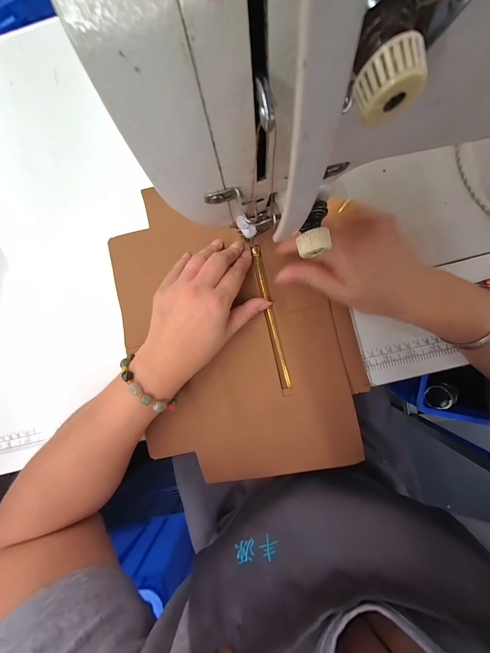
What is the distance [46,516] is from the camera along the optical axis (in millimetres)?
204

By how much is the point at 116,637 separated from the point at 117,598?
2.4 centimetres

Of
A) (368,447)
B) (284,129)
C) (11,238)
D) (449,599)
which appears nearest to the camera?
(284,129)

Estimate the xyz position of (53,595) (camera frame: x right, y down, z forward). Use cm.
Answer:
(-14.3, 20.1, 17.4)

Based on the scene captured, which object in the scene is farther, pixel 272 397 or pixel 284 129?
pixel 272 397

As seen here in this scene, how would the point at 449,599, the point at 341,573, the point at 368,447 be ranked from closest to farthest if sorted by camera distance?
the point at 449,599 < the point at 341,573 < the point at 368,447

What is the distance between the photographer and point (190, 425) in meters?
0.28

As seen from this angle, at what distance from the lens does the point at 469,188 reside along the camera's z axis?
253mm

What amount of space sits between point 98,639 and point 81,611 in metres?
0.02

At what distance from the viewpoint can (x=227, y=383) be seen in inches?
10.49

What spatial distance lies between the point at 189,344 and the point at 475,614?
0.26 m

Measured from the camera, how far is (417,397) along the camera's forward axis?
2.124ft

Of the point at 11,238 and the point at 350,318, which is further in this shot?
the point at 11,238

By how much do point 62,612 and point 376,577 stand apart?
0.770 ft

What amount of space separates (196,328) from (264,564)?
0.698ft

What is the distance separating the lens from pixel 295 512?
0.24 metres

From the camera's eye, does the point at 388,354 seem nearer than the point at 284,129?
No

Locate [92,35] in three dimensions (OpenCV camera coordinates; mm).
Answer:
(-38, -72, 58)

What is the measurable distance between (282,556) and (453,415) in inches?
26.04

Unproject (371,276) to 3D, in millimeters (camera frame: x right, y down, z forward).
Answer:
(102, -40, 187)

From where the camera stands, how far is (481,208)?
0.826 feet

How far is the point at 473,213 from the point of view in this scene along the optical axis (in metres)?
0.25

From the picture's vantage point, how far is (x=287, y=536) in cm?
21.8
